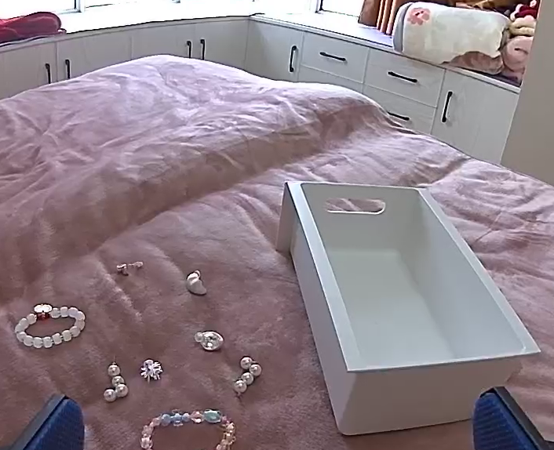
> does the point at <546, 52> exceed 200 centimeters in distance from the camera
no
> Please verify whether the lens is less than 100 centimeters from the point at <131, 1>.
no
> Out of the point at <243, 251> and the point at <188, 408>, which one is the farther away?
the point at <243, 251>
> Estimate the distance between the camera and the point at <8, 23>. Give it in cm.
approx. 149 centimeters
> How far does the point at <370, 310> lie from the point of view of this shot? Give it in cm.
approx. 55 centimeters
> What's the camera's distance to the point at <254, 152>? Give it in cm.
approx. 80 centimeters
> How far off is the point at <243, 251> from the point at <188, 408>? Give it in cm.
approx. 23 centimeters
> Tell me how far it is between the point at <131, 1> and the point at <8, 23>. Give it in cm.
approx. 112 centimeters
